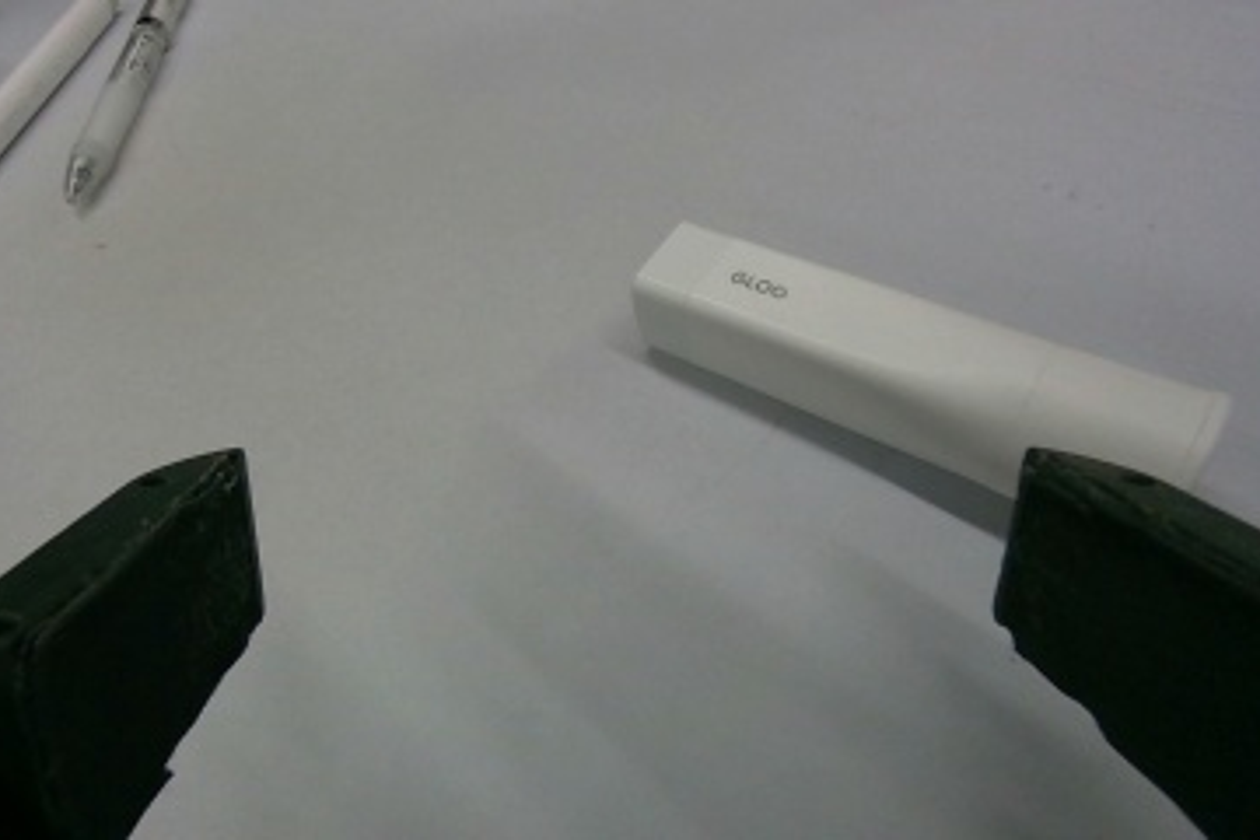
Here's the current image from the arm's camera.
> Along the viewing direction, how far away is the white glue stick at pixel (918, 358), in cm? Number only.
11.9
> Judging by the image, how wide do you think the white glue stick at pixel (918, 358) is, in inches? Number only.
1.0
